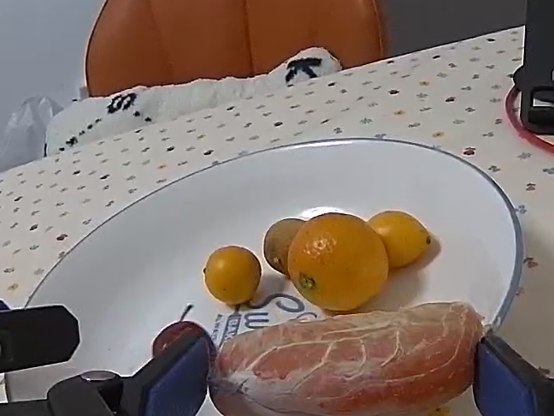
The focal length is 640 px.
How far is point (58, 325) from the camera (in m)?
0.18
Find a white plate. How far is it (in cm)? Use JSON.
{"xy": [132, 278], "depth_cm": 29.1}
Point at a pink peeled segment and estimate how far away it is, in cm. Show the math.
Position in the image: (374, 367)
Edge pixels: (210, 392), (475, 356)
Span in the image = sqrt((475 - 210)^2 + (392 - 356)^2) = 267 px
Physical span ≈ 5.6 cm
Depth = focal length * physical span / span in the image = 640 * 5.6 / 267 = 13.4 cm
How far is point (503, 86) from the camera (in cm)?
43.7
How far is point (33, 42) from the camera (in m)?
1.67
